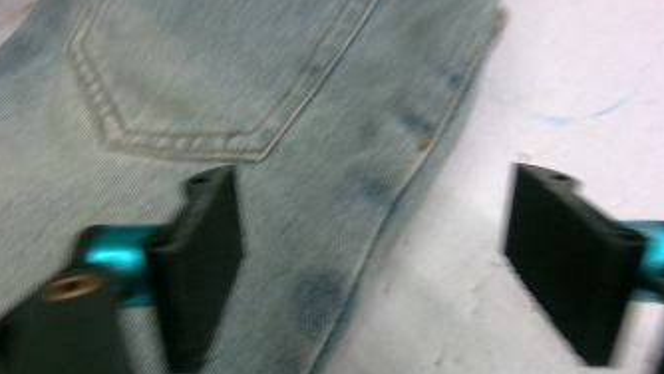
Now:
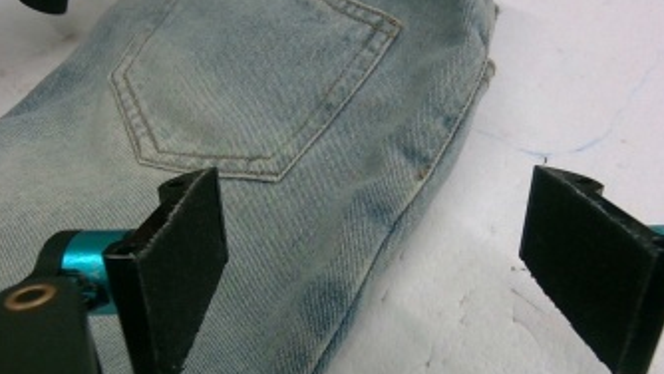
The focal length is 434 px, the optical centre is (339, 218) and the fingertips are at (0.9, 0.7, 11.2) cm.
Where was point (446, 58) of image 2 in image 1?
[449, 6]
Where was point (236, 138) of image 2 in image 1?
[212, 112]
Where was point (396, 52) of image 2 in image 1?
[390, 1]
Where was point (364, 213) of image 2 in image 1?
[359, 192]
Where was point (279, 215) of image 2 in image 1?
[265, 199]
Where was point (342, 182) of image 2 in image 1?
[335, 156]
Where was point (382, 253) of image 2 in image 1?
[381, 238]
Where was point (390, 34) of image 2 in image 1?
out of view
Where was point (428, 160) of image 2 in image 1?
[431, 127]
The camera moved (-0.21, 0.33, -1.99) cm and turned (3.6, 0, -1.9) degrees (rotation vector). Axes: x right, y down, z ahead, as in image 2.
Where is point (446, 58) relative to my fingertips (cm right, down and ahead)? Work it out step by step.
Match in image 1: (449, 6)
Lens distortion: small, but there's too little parallax to triangulate reliably
Depth by eye: about 16.6 cm
Right of the camera = (x - centre x) * depth / focal length = (446 - 339) * 16.6 / 434 = 4.1 cm
Down from the camera = (y - centre y) * depth / focal length = (58 - 218) * 16.6 / 434 = -6.1 cm
Offset = (right, down, depth) - fingertips = (4.1, -6.1, 16.6) - (0.9, 0.7, 11.2) = (3.2, -6.8, 5.4) cm
Between the fingers? no
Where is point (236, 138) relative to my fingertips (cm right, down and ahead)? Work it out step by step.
Match in image 1: (212, 112)
Lens distortion: small
Corrected for the turn = (212, 112) rotated by (-3.6, 0, 1.9) degrees = (217, 136)
Disparity in x = 217 - 236 = -19 px
Pixels from centre = 217 - 339 = -122 px
Depth = (focal length * move right - pixels from centre * move ahead) / disparity = (434 * (-0.21) - (-122) * (-1.99)) / (-19) = (-91.14 - 242.78) / (-19) = -333.92 / (-19) = 17.6 cm
Right of the camera = (x - centre x) * depth / focal length = (236 - 339) * 17.6 / 434 = -4.2 cm
Down from the camera = (y - centre y) * depth / focal length = (138 - 218) * 17.6 / 434 = -3.2 cm
Offset = (right, down, depth) - fingertips = (-4.2, -3.2, 17.6) - (0.9, 0.7, 11.2) = (-5.1, -3.9, 6.4) cm
Between the fingers? no
